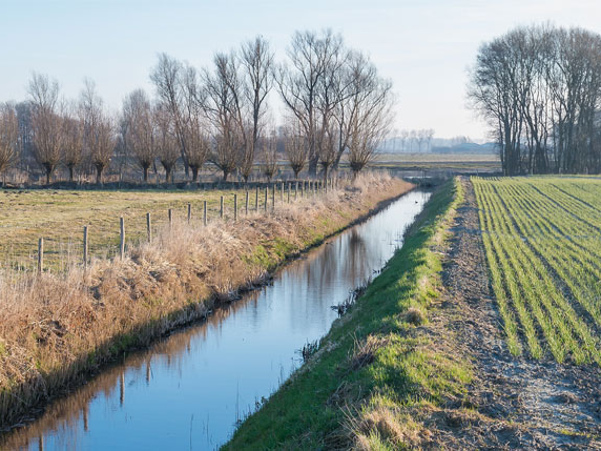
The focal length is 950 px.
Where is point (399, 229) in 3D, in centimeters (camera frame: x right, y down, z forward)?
(347, 15, 3438)

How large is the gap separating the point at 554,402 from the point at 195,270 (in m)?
9.59

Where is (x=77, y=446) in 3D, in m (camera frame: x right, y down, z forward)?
(-2.30, 2.27, 9.54)

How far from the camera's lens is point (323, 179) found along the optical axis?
59513 mm

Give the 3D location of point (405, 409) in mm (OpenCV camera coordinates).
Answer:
(842, 1514, 7924)

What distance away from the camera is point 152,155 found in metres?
56.6

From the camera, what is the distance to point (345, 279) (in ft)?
69.8

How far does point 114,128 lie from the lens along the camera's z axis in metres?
61.1

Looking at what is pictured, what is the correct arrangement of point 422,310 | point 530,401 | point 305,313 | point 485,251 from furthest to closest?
1. point 485,251
2. point 305,313
3. point 422,310
4. point 530,401

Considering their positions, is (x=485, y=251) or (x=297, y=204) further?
(x=297, y=204)

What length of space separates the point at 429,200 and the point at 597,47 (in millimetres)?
36909

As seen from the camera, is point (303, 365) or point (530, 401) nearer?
point (530, 401)

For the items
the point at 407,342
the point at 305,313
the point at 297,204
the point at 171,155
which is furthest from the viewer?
the point at 171,155

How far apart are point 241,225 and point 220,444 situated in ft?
48.0

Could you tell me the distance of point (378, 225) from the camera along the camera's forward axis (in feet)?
119

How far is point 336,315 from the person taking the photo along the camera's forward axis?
1667 centimetres

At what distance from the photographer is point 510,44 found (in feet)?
269

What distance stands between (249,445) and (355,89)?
6357cm

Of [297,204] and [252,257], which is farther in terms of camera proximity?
[297,204]

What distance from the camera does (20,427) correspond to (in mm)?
9807

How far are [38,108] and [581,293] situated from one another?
50203 millimetres

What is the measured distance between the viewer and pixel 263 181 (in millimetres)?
60099

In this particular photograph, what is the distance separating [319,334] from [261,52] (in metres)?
58.9
